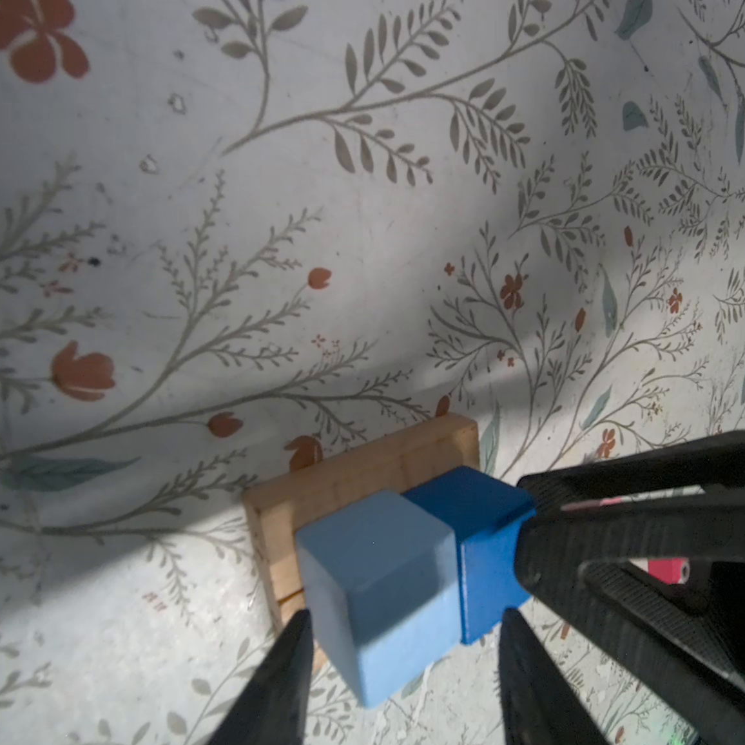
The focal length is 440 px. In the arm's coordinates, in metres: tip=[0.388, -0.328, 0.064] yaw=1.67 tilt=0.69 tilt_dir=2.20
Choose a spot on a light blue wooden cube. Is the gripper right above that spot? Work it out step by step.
Light blue wooden cube: at (382, 569)
Where the gripper would land: (394, 631)
Gap right in the image ≈ -0.002 m
Gap up in the image ≈ 0.013 m
Image right, in the arm's axes = (cos(yaw), sin(yaw)) = (cos(1.67), sin(1.67)) = (-0.099, 0.995)
Image up, in the arm's axes = (-sin(yaw), cos(yaw)) = (-0.995, -0.099)
Move = gap right * image right + gap up * image up = -0.002 * (-0.099, 0.995) + 0.013 * (-0.995, -0.099) = (-0.013, -0.003) m
New position = tip + move = (0.388, -0.328) + (-0.013, -0.003) = (0.375, -0.331) m
Length of the move = sqrt((-0.013)^2 + (-0.003)^2) = 0.013 m
Lined up (within 0.02 m)? 0.013 < 0.02, so yes
